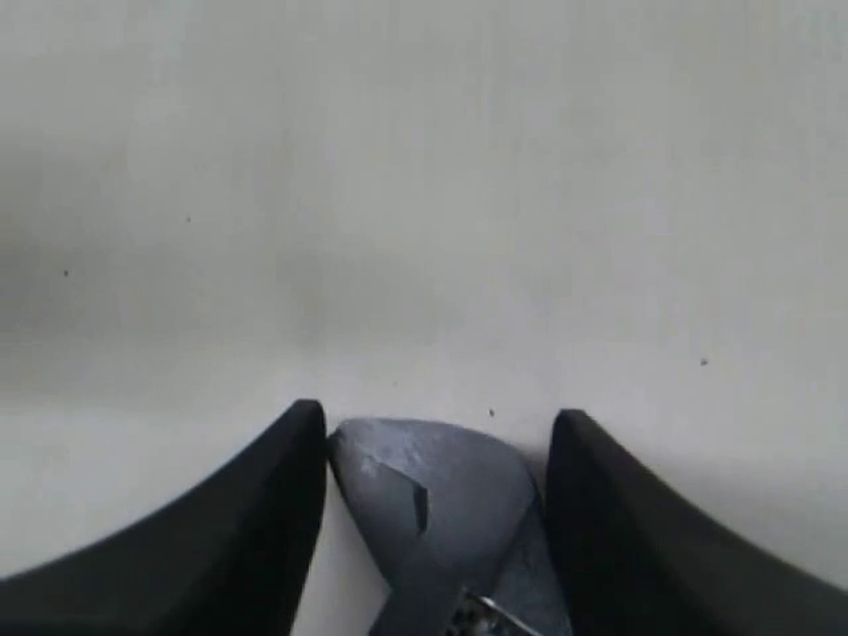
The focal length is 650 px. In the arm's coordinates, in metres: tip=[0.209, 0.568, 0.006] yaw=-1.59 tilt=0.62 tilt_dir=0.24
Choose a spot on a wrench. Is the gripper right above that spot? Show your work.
Wrench: pixel (437, 504)
Where the gripper would land: (431, 472)
Offset right in the picture ≈ 0.003 m
Offset up in the picture ≈ -0.004 m
Picture right, in the arm's axes = (cos(yaw), sin(yaw)) = (cos(-1.59), sin(-1.59)) = (-0.019, -1.000)
Picture up, in the arm's axes = (-sin(yaw), cos(yaw)) = (1.000, -0.019)
Move = offset right × picture right + offset up × picture up = 0.003 × (-0.019, -1.000) + (-0.004) × (1.000, -0.019) = (-0.004, -0.003) m
Goal = tip + move = (0.209, 0.568) + (-0.004, -0.003) = (0.205, 0.565) m
Distance to move = √((-0.004)² + (-0.003)²) = 0.005 m
Lined up (within 0.02 m)? 0.005 < 0.02, so yes
